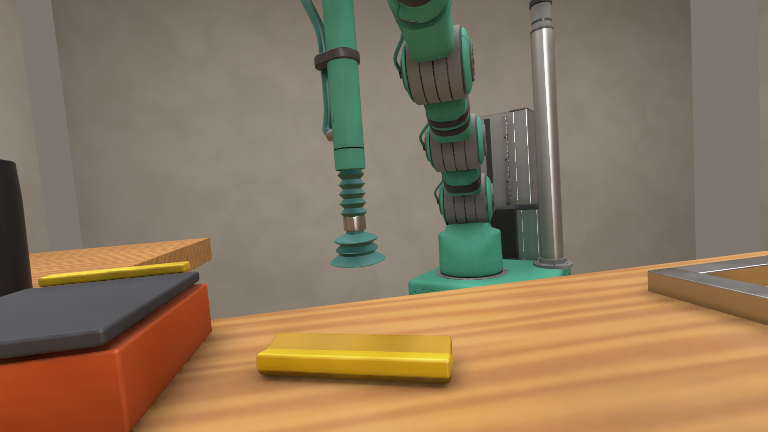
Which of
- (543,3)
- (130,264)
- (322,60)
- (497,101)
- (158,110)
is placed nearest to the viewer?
(322,60)

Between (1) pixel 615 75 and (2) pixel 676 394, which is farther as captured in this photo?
(1) pixel 615 75

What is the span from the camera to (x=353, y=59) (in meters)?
0.21

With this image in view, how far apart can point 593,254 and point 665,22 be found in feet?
7.25

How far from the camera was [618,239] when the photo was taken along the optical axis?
336.9 centimetres

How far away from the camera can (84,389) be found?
0.16m

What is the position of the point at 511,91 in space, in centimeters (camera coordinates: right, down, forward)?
(108.5, -105.9, 312.1)

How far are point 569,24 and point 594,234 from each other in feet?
6.09

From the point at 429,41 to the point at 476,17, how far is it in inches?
118.90

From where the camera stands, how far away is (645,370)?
18.7 centimetres

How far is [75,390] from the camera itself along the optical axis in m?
0.16

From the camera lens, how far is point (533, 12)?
2.827ft

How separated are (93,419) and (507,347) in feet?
0.70

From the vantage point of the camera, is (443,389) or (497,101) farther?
(497,101)

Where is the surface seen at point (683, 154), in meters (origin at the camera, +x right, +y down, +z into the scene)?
(2.810, -0.577, 3.441)

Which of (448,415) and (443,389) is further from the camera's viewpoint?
(443,389)

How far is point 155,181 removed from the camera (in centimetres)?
268.8

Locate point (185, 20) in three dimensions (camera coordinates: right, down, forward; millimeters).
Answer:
(-1444, -1422, 2669)

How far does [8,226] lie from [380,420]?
1.923ft

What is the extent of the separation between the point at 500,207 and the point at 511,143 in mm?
176

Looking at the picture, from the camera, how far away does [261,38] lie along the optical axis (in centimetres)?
276.2

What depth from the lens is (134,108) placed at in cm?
264.1

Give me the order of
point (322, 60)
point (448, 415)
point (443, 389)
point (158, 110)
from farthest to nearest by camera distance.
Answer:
point (158, 110) > point (322, 60) > point (443, 389) > point (448, 415)
